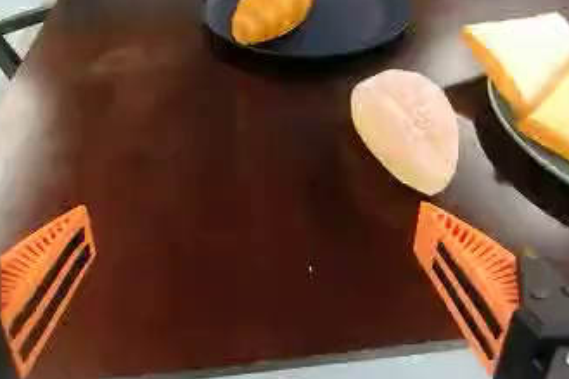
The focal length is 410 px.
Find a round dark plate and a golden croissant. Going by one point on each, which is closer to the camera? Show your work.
Round dark plate: at (362, 9), depth ≈ 51.5 cm
Golden croissant: at (274, 6), depth ≈ 43.9 cm
Comparison: 43.9 < 51.5
Closer: golden croissant
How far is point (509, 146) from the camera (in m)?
0.34
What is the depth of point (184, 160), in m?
0.34
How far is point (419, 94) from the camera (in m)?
0.30
